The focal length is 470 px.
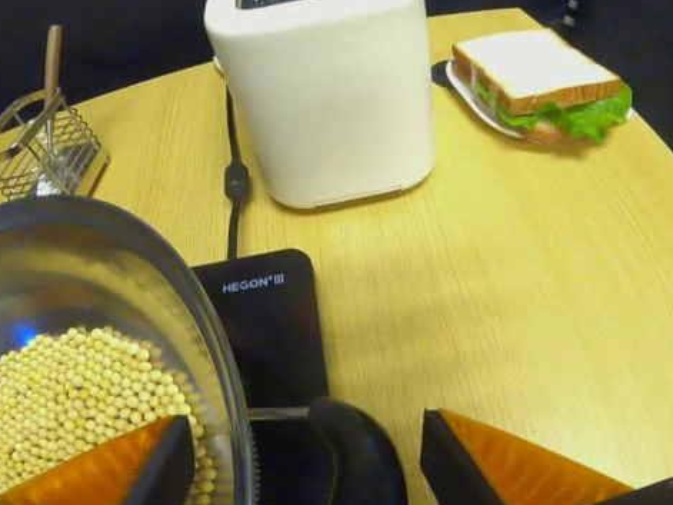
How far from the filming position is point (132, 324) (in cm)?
20.8

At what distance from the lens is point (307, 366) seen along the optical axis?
0.21 meters

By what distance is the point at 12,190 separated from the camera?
13.96 inches

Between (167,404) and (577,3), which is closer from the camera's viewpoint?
(167,404)

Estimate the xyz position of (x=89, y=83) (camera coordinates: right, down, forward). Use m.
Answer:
(-0.394, -0.303, 0.615)

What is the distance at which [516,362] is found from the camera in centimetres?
23.1

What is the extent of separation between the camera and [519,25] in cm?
43.1

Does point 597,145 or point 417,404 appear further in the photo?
point 597,145

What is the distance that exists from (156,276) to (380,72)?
6.42 inches

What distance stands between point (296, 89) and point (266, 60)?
0.03 metres

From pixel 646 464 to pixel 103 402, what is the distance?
0.917ft

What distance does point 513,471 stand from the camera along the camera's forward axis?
0.341ft

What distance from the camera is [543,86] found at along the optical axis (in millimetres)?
285

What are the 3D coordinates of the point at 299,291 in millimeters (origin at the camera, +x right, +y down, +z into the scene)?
(-19, 23, 238)

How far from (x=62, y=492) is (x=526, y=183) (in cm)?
32.2

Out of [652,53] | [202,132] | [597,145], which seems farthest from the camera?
[652,53]

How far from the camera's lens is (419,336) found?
253 mm

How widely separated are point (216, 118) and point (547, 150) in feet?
1.04

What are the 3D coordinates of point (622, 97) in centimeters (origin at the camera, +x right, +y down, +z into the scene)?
(21.9, -12.6, 28.0)

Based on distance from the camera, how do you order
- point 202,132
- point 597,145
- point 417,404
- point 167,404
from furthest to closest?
point 202,132, point 597,145, point 417,404, point 167,404

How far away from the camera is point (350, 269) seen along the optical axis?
291mm

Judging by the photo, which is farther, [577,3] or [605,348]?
[577,3]

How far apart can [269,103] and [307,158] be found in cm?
5.0
